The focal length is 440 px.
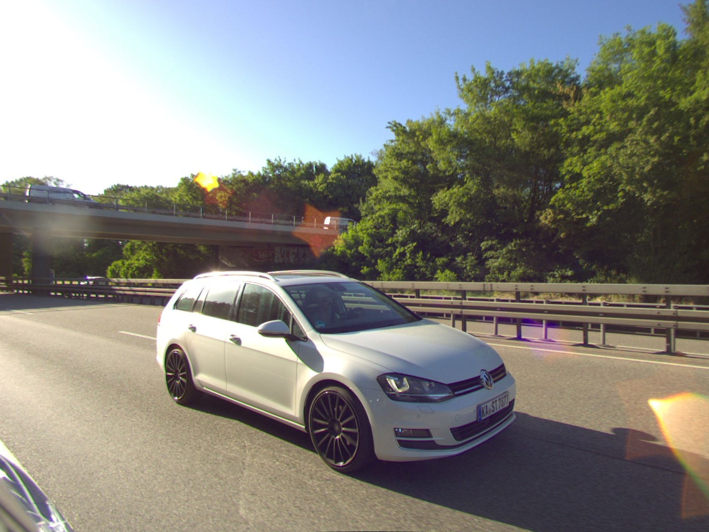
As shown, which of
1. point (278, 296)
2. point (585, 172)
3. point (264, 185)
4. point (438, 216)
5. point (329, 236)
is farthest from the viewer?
point (264, 185)

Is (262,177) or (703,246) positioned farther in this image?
(262,177)

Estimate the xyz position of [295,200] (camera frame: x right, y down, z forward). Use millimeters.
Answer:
(-8324, -8967, 62933)

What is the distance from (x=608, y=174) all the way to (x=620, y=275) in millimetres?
5451

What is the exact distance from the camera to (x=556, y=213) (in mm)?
24524

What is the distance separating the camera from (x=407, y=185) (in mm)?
33957

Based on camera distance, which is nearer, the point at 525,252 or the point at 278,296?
the point at 278,296

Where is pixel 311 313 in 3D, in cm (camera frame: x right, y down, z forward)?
(-56, 60, 581)

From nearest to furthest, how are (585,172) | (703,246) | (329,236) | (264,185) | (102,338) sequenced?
(102,338) → (585,172) → (703,246) → (329,236) → (264,185)

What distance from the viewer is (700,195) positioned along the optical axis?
66.4ft

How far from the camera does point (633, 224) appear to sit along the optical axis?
22.3 m

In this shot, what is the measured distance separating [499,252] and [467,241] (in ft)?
10.5

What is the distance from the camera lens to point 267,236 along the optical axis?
4318 centimetres

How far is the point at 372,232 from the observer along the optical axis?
36.3 metres

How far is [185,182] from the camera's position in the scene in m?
57.2

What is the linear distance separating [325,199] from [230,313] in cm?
6235

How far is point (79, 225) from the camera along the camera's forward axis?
3506cm

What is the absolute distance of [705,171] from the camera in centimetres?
1923

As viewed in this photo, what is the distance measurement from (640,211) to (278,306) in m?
22.6

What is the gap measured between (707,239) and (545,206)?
8193 millimetres

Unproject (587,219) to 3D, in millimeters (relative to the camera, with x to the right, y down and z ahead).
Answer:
(12730, -2468, 23595)

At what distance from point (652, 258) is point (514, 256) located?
790cm

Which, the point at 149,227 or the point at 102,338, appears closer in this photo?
the point at 102,338
